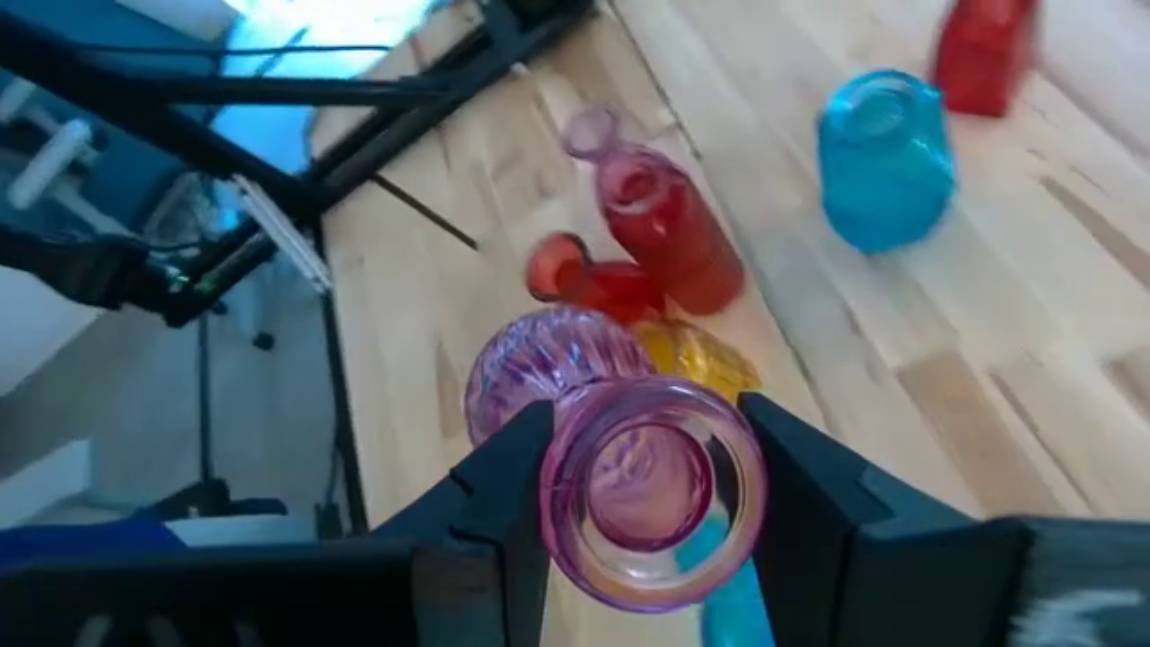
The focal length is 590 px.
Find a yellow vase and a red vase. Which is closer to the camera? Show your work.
Yellow vase: at (692, 356), depth ≈ 28.9 cm
Red vase: at (989, 44), depth ≈ 34.1 cm
Depths: 28.9 < 34.1
Answer: yellow vase
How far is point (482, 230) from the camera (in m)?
0.581
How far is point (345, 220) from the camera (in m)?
0.697
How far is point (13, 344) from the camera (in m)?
2.770
